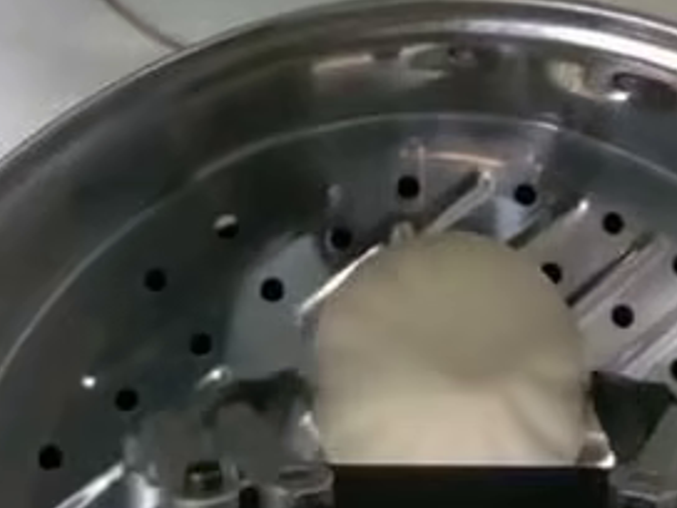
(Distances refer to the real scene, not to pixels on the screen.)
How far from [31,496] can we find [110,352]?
0.043m

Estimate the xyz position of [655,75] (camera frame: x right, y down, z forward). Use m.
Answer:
(0.079, -0.044, 0.193)

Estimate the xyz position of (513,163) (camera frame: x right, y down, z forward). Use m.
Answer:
(0.053, -0.027, 0.238)

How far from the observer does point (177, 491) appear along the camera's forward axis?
150mm

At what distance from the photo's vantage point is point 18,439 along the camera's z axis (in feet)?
0.764

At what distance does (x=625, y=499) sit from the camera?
0.485ft

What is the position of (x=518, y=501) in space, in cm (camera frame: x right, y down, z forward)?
(3.4, 4.7, 15.5)

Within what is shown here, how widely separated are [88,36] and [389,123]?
0.227 metres

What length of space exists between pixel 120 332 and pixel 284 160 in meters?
0.067

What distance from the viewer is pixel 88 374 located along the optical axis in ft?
0.788

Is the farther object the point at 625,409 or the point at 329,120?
the point at 329,120

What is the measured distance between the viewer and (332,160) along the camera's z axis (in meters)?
0.239

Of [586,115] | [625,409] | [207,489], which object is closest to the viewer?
[207,489]

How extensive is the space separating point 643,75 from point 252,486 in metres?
0.132

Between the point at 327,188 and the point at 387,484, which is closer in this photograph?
the point at 387,484

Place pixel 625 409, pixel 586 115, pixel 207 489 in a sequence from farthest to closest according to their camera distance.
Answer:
pixel 586 115 > pixel 625 409 > pixel 207 489

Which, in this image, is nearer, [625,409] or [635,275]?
[625,409]

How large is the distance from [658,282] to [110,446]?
169 mm

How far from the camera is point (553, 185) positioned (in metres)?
0.238

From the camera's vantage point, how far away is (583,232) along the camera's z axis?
0.238 meters

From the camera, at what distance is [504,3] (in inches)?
7.57

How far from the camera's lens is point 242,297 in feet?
0.788

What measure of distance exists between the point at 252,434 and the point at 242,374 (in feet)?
0.276
